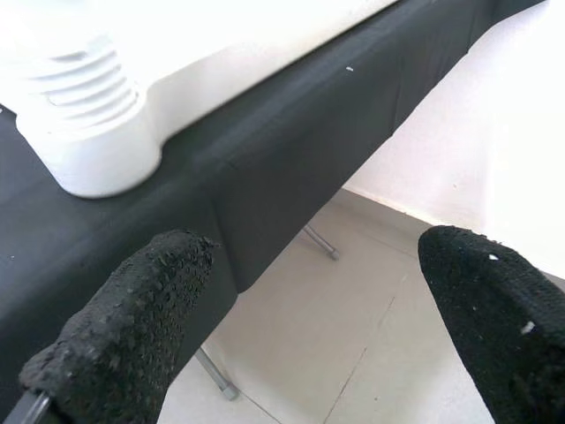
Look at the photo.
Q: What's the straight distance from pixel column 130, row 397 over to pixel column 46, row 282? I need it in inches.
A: Looks like 4.8 in.
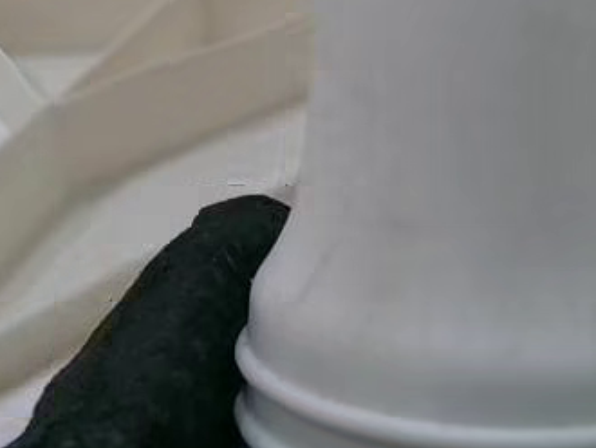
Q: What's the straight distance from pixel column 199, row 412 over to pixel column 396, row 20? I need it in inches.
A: Looks like 1.5 in.
